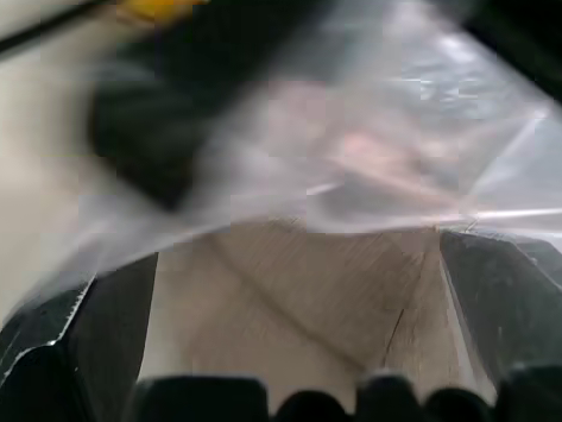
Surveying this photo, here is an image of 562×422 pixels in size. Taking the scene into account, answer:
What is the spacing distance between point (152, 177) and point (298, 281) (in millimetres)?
76

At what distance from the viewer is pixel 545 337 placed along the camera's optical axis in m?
0.066

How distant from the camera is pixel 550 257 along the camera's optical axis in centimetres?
7.5

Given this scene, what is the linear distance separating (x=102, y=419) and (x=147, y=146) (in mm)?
46

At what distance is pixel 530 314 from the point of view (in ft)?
0.230

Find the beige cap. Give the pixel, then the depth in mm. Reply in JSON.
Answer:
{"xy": [292, 284], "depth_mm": 149}

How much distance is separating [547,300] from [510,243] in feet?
0.042

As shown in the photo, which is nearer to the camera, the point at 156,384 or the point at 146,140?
the point at 156,384

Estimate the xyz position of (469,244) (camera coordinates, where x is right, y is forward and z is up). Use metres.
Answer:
(0.035, 0.089, -0.006)

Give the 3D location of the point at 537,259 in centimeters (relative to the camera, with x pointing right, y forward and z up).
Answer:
(3.9, 7.2, -0.7)

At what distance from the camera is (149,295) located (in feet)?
0.306

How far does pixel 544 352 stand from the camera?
0.066 m

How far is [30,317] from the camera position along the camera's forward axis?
2.34 inches

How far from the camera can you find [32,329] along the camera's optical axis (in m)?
0.058

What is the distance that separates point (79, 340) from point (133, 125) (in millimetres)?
42

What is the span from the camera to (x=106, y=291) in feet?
0.231
